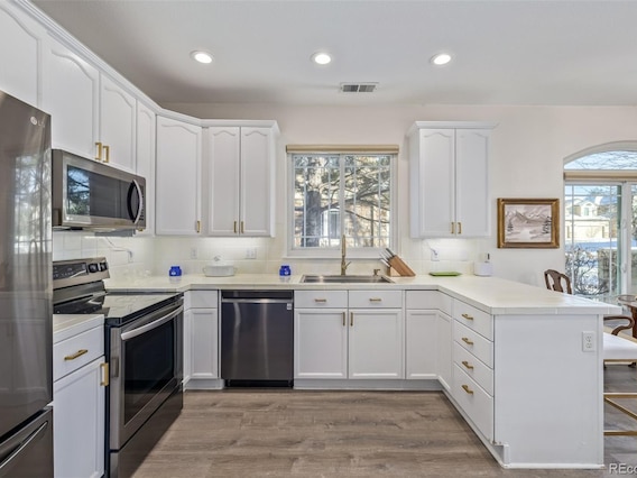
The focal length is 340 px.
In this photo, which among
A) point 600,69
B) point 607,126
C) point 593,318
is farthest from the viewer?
point 607,126

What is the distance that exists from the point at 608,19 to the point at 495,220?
1.77 meters

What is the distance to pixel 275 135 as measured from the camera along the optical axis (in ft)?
10.6

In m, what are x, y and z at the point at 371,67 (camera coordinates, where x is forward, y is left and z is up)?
(2.64, -0.41, 1.33)

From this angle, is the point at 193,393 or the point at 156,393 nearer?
the point at 156,393

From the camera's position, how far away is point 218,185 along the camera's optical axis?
10.0ft

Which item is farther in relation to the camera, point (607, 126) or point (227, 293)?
point (607, 126)

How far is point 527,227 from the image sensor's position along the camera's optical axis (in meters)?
3.36

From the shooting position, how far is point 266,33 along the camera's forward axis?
7.30 ft

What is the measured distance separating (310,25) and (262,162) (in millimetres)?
1201

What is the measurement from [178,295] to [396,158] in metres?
2.36

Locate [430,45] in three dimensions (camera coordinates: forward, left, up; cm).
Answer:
(233, -77, 133)

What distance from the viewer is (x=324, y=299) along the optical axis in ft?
9.05

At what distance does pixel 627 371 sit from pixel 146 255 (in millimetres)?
4570

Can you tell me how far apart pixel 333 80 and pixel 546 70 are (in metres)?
1.69

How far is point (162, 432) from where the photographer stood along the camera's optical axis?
2.12 meters

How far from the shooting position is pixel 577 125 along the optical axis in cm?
338

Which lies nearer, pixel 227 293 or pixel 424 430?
pixel 424 430

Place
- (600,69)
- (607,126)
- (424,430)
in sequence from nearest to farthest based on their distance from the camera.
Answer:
(424,430) < (600,69) < (607,126)

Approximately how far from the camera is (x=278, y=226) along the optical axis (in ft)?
11.1

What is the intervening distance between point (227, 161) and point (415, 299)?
6.60 feet

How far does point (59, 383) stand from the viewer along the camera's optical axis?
135 centimetres

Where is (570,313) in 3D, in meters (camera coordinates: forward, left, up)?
(1.78, -1.33, -0.39)
